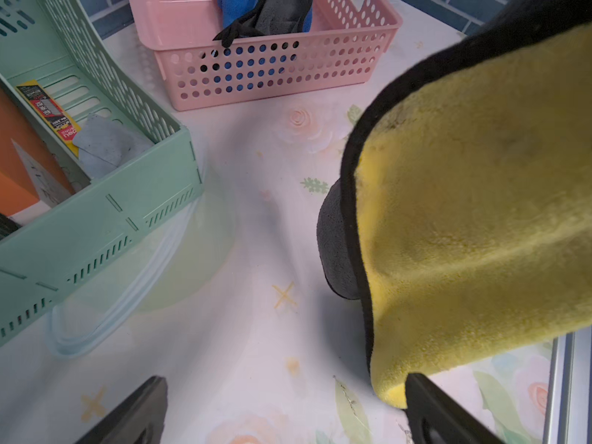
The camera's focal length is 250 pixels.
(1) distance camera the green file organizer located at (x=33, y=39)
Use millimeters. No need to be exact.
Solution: 286 mm, roughly.
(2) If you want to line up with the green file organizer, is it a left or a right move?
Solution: My answer: left.
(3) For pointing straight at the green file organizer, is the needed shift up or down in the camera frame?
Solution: Up.
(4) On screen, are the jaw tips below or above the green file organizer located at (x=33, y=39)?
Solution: The jaw tips appear below the green file organizer located at (x=33, y=39) in the image.
